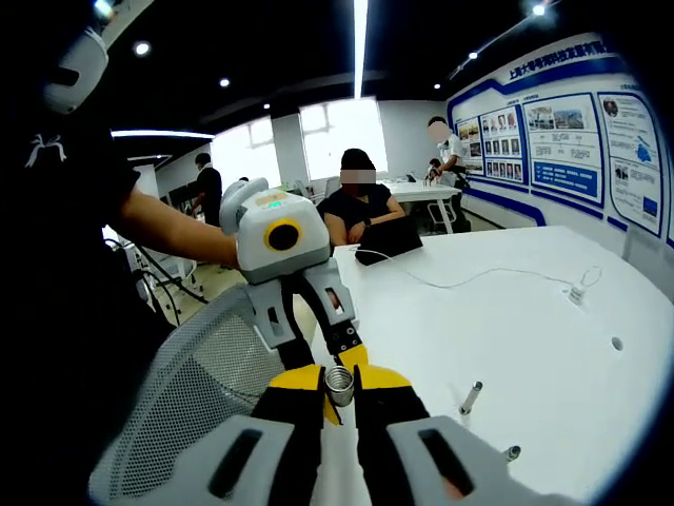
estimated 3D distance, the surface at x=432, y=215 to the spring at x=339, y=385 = 94.1 inches
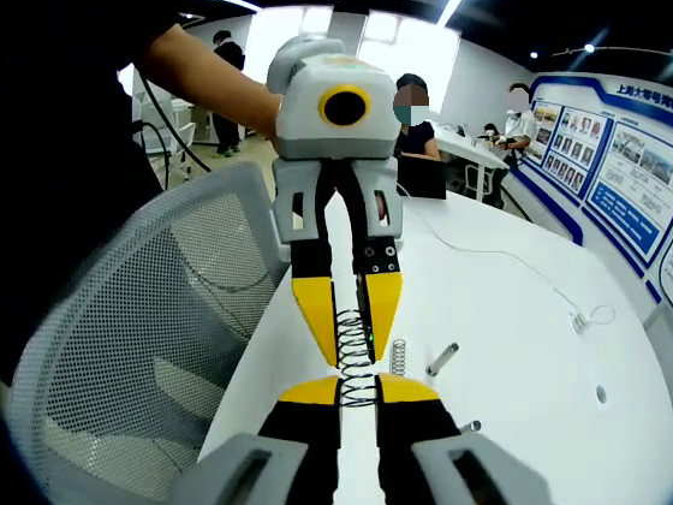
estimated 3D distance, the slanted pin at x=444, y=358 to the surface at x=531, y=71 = 209.4 inches
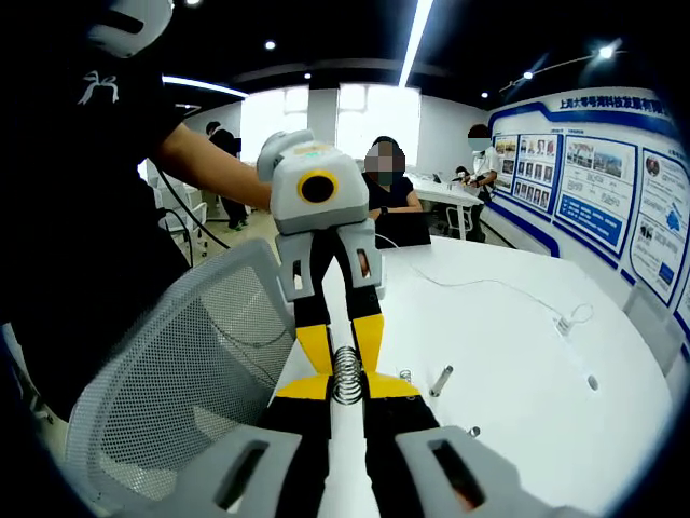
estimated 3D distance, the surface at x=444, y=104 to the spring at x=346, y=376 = 200.5 inches
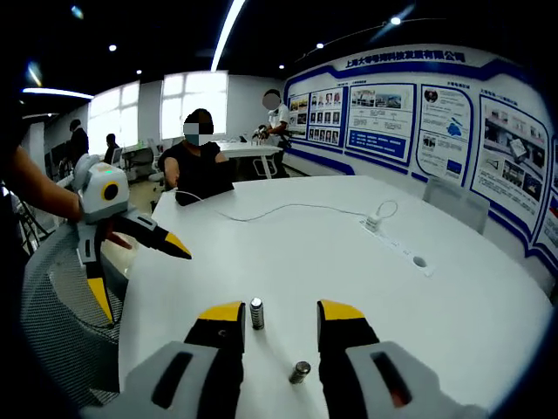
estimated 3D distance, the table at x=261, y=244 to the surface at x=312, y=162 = 138.4 inches
